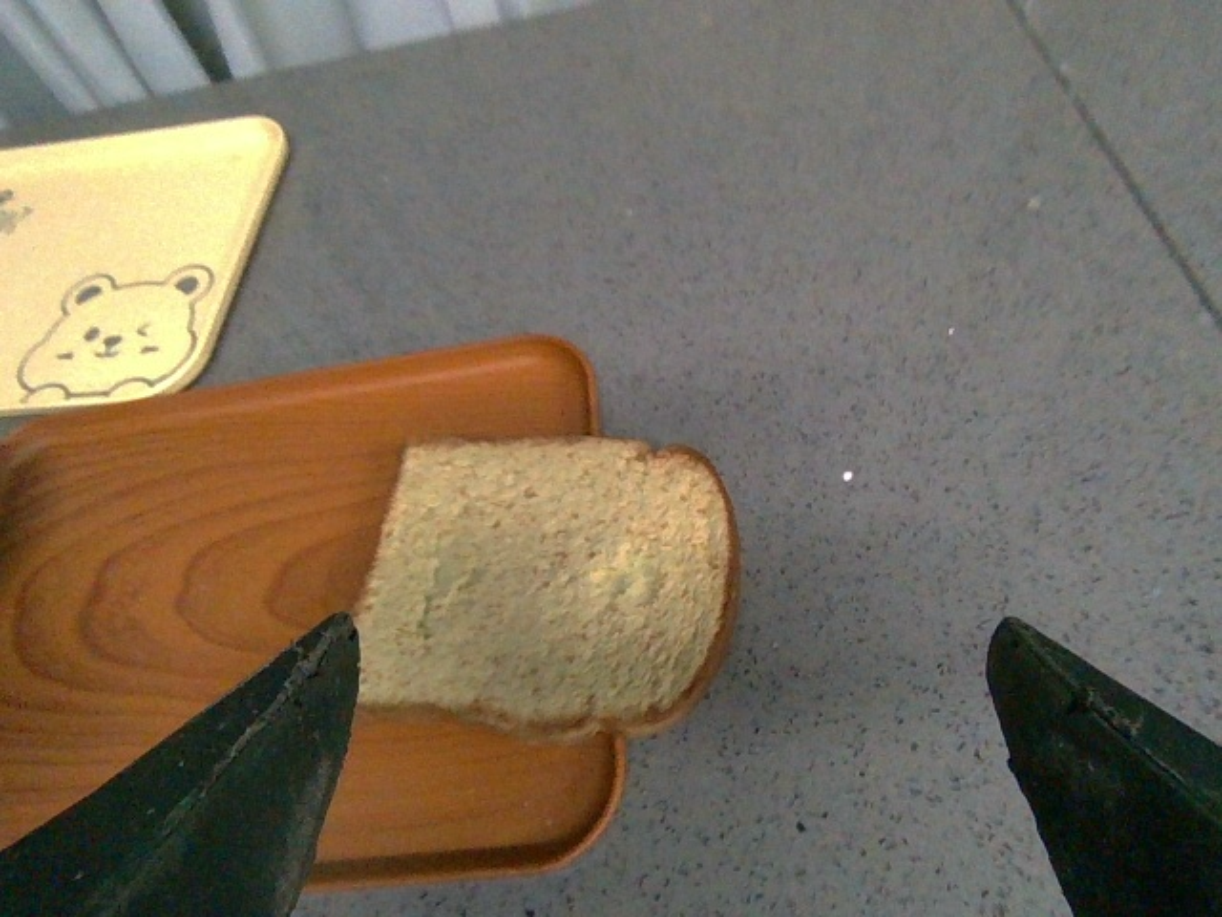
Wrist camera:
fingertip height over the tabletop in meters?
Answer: approx. 0.17 m
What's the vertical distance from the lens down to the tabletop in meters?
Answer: approx. 0.27 m
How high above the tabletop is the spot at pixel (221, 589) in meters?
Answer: approx. 0.00 m
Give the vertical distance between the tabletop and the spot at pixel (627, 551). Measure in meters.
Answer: approx. 0.03 m
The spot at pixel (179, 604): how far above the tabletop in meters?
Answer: approx. 0.00 m
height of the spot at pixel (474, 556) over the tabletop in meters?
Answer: approx. 0.03 m
